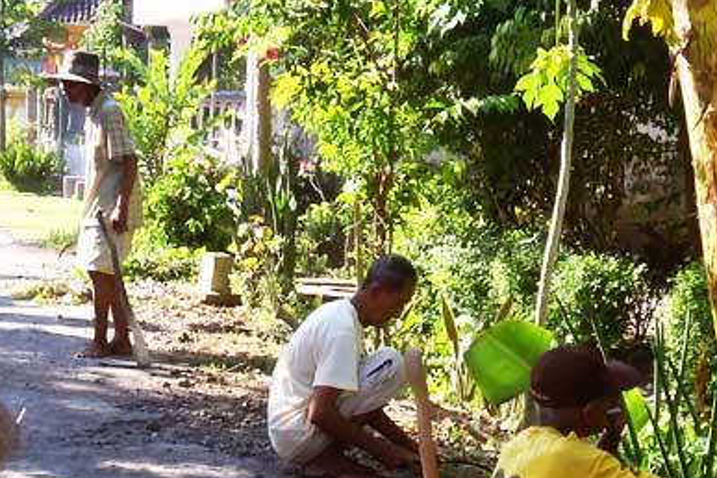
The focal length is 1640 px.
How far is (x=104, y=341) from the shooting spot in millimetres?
10350

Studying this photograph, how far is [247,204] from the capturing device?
1464cm

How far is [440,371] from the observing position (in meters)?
9.92

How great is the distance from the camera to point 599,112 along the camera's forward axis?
11.9 m

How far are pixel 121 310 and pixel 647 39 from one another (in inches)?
160

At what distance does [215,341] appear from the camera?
11459 millimetres

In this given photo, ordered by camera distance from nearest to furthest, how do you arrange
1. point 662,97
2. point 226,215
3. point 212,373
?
point 212,373, point 662,97, point 226,215

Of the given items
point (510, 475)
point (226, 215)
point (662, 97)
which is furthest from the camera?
point (226, 215)

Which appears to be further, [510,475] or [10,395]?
[10,395]

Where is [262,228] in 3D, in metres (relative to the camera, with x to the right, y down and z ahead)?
(-0.76, -0.08, 13.03)

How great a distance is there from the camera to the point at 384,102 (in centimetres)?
1103

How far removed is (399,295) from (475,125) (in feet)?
17.3

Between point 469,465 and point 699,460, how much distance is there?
1.43 metres

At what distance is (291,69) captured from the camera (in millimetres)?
11361

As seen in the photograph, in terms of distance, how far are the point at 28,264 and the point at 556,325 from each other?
8.56 metres

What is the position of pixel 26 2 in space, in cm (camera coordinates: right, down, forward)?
(-825, -588, 4060)

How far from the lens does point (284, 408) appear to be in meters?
6.96

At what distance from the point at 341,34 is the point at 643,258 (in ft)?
10.5

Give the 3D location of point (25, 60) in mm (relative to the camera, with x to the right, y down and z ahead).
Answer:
(-8937, -4795, 43750)

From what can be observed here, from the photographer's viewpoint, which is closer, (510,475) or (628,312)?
(510,475)

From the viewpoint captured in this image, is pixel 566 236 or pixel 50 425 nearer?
pixel 50 425

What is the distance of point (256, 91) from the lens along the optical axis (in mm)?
15788

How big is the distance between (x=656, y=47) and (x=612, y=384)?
6921 mm
